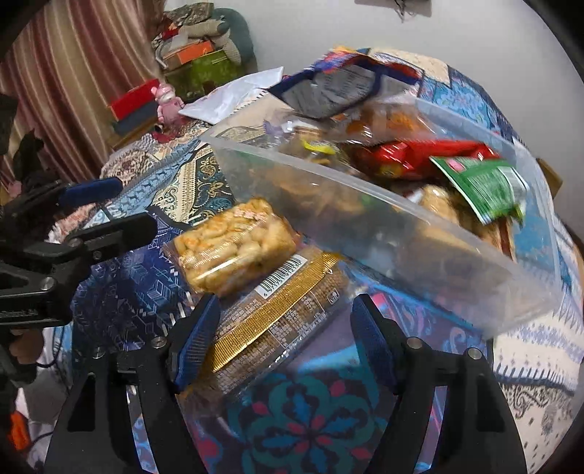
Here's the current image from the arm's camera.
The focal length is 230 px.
The estimated depth of the surface at (155, 343) from the camera is 6.9cm.
The estimated depth of the surface at (303, 63) from the camera is 112.0cm.
The estimated depth of the surface at (140, 104) from the camera is 73.0cm.
